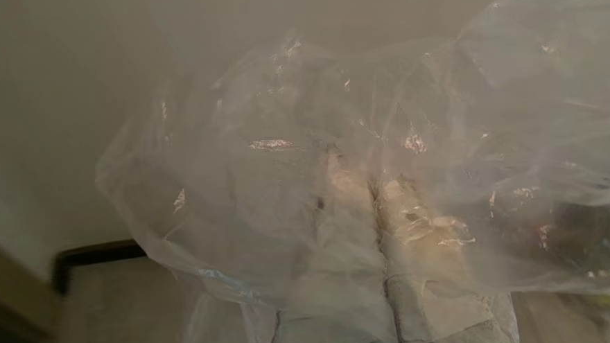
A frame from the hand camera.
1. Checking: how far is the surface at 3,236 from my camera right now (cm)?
approx. 71 cm
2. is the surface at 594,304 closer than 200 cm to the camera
yes
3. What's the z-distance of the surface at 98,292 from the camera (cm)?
approx. 82 cm
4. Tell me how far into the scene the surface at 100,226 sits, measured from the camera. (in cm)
approx. 81 cm
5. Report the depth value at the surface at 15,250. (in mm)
approx. 726 mm
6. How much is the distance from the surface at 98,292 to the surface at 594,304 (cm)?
approx. 86 cm
